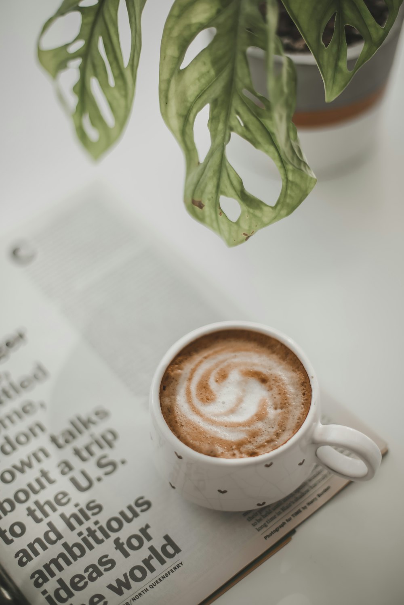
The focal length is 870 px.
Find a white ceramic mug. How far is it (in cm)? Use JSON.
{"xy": [263, 466], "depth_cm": 42.7}
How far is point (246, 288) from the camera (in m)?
0.582
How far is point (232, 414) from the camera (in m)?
0.453
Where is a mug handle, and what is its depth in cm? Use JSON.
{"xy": [349, 444], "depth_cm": 43.3}
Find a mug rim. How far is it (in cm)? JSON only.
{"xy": [210, 331], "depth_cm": 48.0}
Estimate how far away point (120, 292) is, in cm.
58.0
